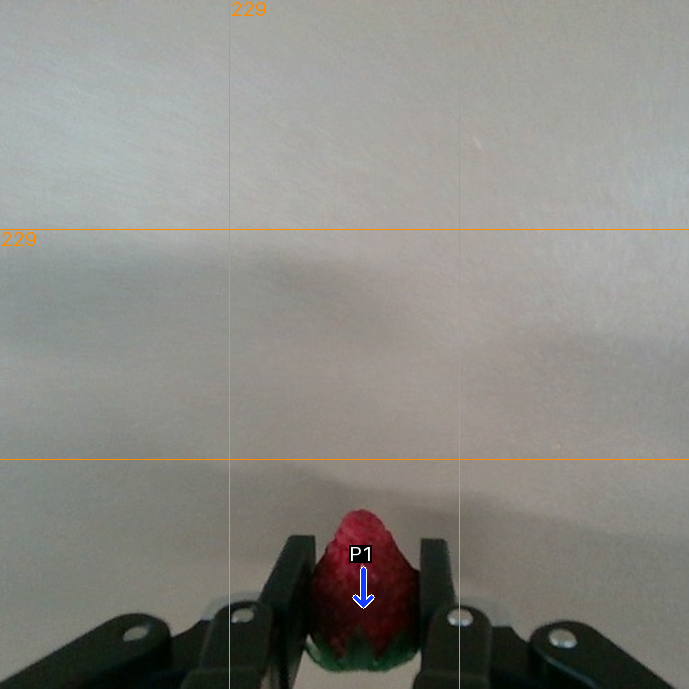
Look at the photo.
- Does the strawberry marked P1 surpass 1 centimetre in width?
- Yes.
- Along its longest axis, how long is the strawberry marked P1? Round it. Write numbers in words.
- Four centimetres.
